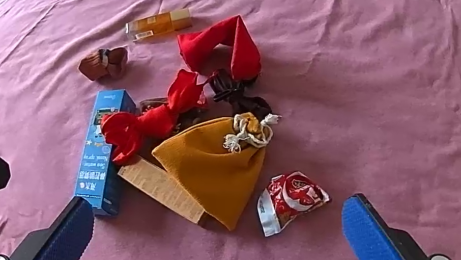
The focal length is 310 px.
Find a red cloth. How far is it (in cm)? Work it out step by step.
Location: (124, 130)
Endpoints: (110, 143), (203, 84)
Size in the image = √((203 − 110)² + (143 − 84)²) = 110 px
Actual size ≈ 14.7 cm
Depth = focal length × actual size ÷ size in the image = 310 × 14.7 ÷ 110 = 41.4 cm
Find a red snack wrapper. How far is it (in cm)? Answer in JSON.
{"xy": [291, 195], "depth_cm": 34.4}
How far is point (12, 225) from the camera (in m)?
0.39
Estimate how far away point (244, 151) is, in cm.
36.9
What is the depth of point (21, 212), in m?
0.41
